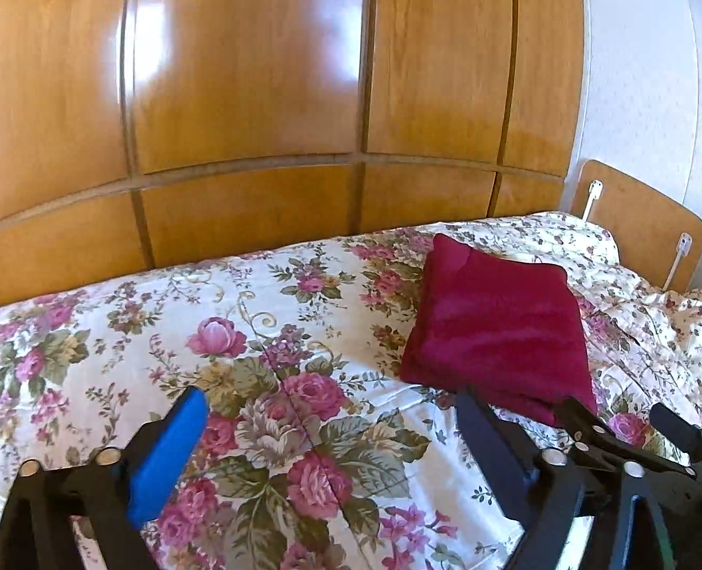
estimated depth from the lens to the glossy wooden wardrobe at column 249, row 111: 16.9 inches
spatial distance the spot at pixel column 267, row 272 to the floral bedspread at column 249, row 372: 7.0 inches
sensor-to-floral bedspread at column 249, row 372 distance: 11.2 inches
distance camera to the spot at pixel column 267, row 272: 17.0 inches
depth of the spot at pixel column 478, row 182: 27.6 inches
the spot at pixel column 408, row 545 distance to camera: 6.3 inches
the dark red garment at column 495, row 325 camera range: 11.4 inches
